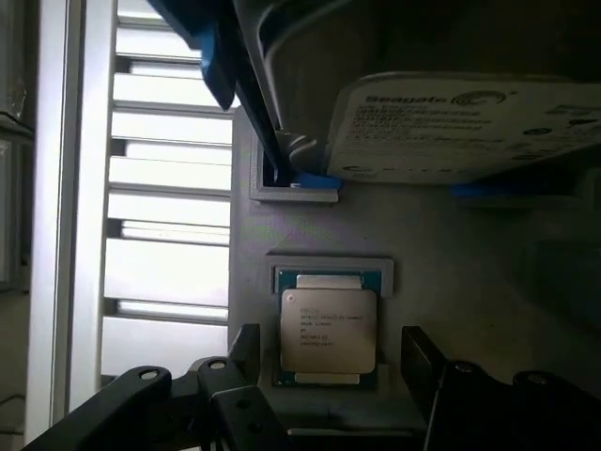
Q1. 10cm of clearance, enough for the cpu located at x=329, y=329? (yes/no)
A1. Yes.

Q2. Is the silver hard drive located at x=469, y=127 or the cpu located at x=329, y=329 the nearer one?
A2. The silver hard drive.

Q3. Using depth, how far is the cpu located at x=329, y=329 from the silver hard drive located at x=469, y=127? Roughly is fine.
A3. 0.11m.

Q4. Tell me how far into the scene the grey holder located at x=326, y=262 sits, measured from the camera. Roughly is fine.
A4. 0.17m.

